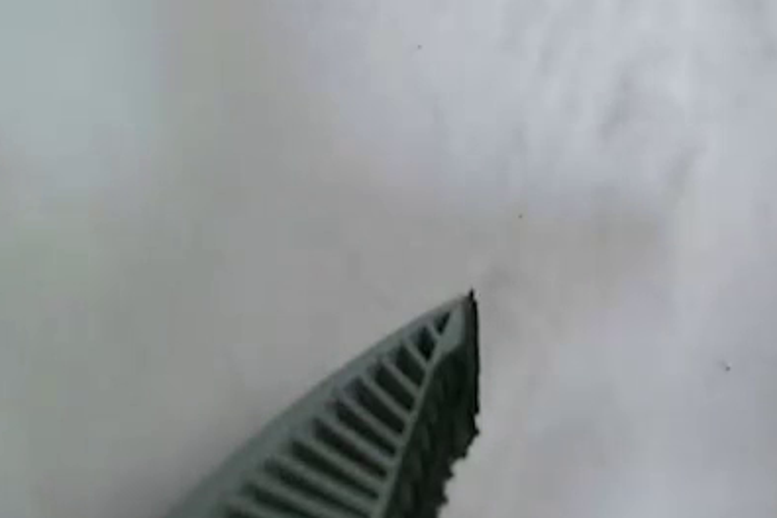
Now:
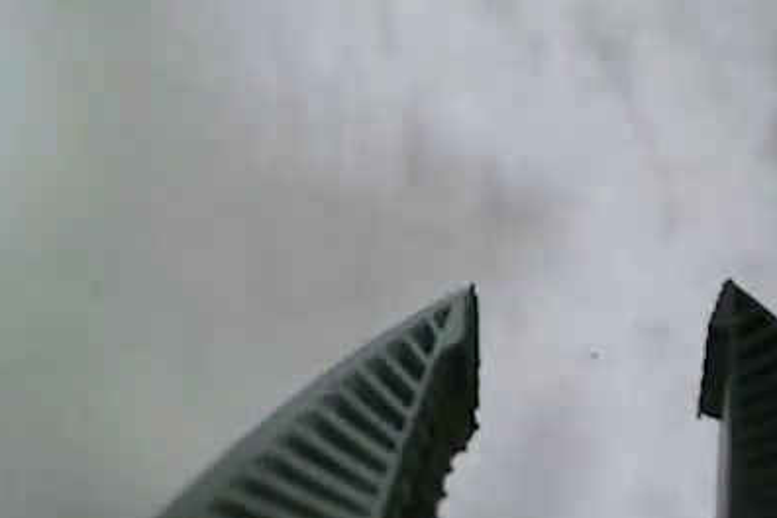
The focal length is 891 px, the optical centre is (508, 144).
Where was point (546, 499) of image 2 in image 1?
[621, 505]
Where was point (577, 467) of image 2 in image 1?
[666, 483]
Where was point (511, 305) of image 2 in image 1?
[657, 292]
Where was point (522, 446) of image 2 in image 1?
[617, 440]
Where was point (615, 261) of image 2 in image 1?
out of view
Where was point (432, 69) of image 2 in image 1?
[662, 42]
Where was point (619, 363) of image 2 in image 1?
[747, 390]
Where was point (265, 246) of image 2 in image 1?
[432, 150]
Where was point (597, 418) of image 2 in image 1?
[705, 439]
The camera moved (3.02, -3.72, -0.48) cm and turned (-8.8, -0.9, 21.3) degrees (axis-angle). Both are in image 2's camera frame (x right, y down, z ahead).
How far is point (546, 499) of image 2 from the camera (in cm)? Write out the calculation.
Match in image 1: (621, 505)
Lens distortion: small
Without the rotation = (621, 505) rotated by (8.8, 0.9, -21.3) degrees = (724, 293)
Parallax in y = 293 − 499 = -206 px
Pixels from centre = 293 − 144 = 149 px
Depth = (focal length × move down − pixels from centre × move ahead) ÷ parallax = (891 × (-3.72) − 149 × (-0.48)) ÷ (-206) = (-3314.52 − (-71.52)) ÷ (-206) = -3243 ÷ (-206) = 15.7 cm
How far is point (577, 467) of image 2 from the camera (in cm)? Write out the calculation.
Match in image 1: (666, 483)
Lens distortion: small
Without the rotation = (666, 483) rotated by (8.8, 0.9, -21.3) degrees = (758, 259)
Parallax in y = 259 − 467 = -208 px
Pixels from centre = 259 − 144 = 115 px
Depth = (focal length × move down − pixels from centre × move ahead) ÷ parallax = (891 × (-3.72) − 115 × (-0.48)) ÷ (-208) = (-3314.52 − (-55.2)) ÷ (-208) = -3259.32 ÷ (-208) = 15.7 cm
